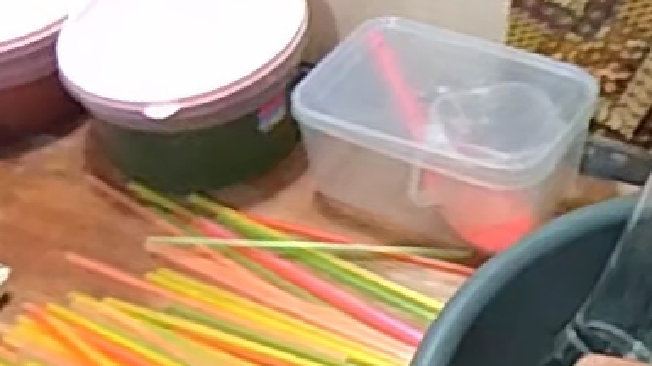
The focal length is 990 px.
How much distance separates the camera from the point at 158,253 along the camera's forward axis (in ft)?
2.447

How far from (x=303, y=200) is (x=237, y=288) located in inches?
3.94

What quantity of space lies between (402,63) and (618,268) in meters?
0.303

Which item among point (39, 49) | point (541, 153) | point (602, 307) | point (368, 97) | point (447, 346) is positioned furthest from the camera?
point (39, 49)

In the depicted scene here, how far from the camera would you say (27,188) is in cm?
82.6

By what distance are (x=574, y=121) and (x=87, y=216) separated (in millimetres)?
385

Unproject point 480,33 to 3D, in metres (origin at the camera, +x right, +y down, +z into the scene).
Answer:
(0.119, -0.115, 0.766)

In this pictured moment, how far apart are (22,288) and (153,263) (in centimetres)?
9.8

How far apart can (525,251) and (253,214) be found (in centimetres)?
31.2

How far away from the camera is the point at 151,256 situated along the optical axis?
29.31 inches

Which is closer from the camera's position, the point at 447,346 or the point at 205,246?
the point at 447,346

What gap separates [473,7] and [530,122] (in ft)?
0.425

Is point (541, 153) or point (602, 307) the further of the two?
point (541, 153)

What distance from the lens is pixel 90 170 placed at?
0.823 metres

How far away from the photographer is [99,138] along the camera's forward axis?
2.754 ft

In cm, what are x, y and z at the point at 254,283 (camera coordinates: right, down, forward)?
(-5.2, 7.3, 71.7)

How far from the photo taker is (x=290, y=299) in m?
0.706

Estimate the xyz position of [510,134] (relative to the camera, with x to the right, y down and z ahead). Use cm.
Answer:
(12.3, -3.2, 66.0)

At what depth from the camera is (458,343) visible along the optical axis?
46.7cm

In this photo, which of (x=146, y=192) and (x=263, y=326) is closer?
(x=263, y=326)

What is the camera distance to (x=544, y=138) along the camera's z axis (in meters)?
0.657

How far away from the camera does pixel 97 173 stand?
0.815 metres

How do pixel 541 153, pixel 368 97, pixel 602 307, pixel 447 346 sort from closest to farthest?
pixel 447 346
pixel 602 307
pixel 541 153
pixel 368 97
